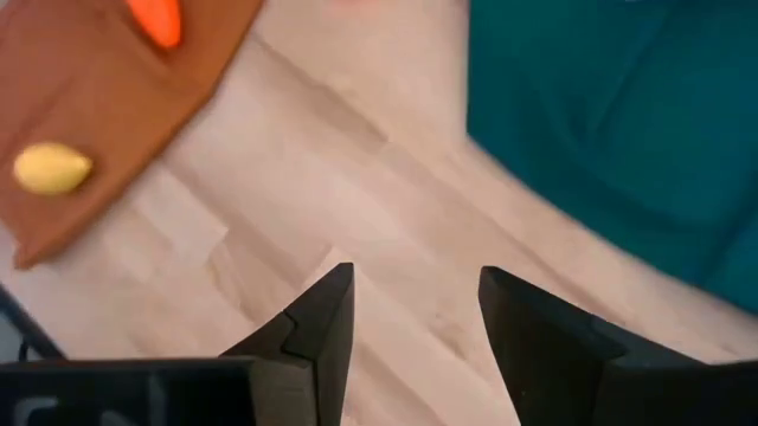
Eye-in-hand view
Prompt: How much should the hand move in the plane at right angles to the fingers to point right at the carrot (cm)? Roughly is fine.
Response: left by 19 and up by 9

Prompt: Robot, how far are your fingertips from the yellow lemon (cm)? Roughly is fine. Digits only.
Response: 35

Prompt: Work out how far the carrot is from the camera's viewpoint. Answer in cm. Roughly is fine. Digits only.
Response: 32

